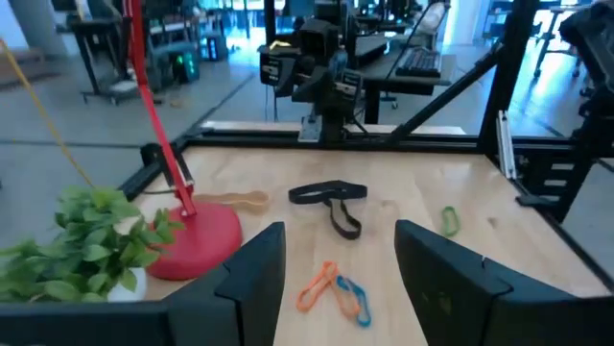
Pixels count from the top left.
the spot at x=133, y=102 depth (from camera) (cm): 412.8
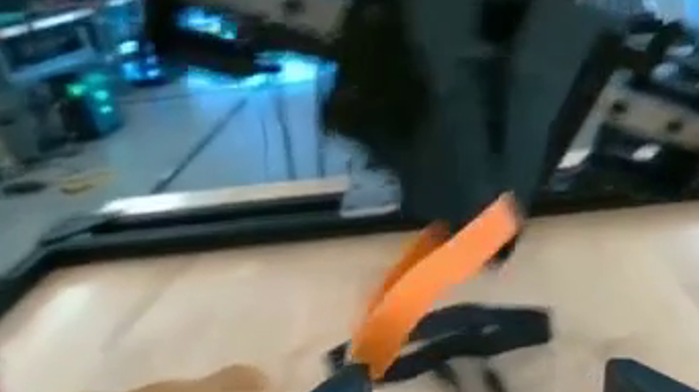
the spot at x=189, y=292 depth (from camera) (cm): 56.1
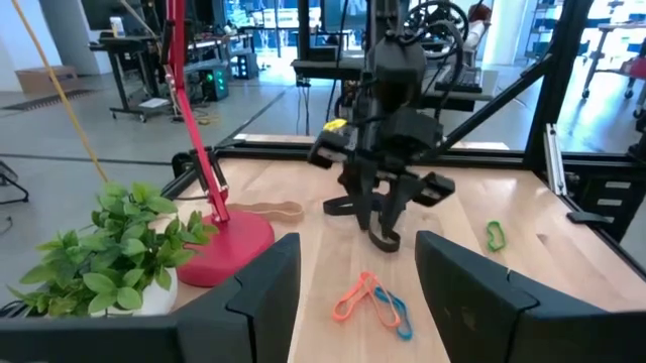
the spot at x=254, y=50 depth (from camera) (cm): 557.6
